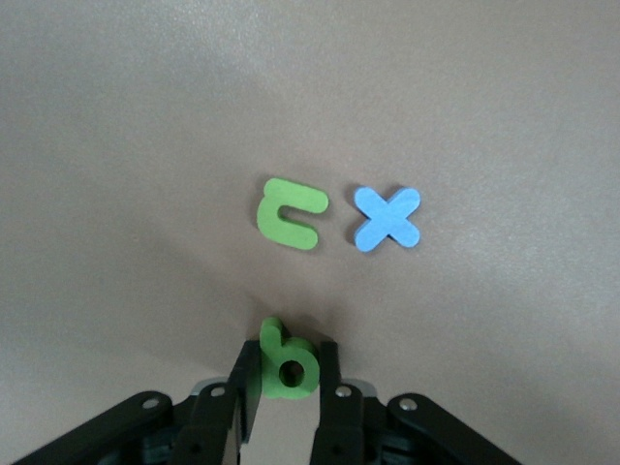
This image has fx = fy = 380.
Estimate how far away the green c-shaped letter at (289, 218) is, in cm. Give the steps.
True span ~ 2.3 cm
Endpoints: (282, 243), (299, 184)
Span in pixels = sqrt((299 - 282)**2 + (243 - 184)**2) = 61 px
Depth = focal length * true span / span in pixels = 380 * 2.3 / 61 = 14.3 cm
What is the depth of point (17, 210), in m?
0.146
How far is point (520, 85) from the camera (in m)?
0.138
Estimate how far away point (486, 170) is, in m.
0.144
